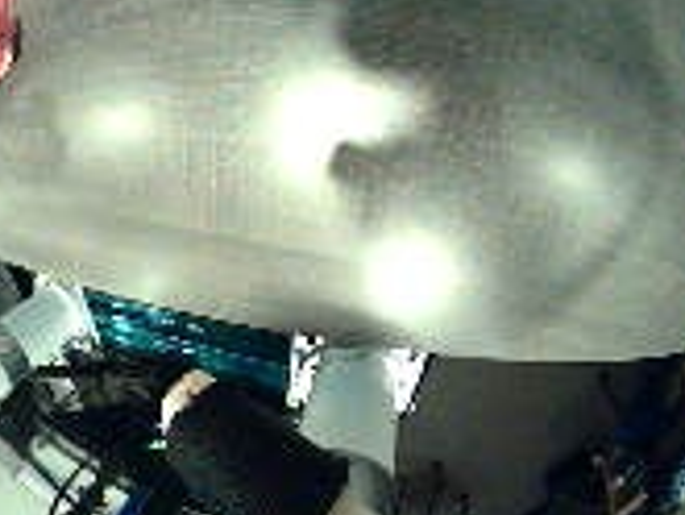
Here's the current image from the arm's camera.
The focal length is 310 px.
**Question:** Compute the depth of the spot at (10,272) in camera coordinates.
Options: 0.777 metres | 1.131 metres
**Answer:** 1.131 metres

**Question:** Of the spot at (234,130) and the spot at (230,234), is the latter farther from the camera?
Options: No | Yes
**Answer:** Yes

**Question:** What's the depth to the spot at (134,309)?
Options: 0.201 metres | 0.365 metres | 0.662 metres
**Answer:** 0.365 metres

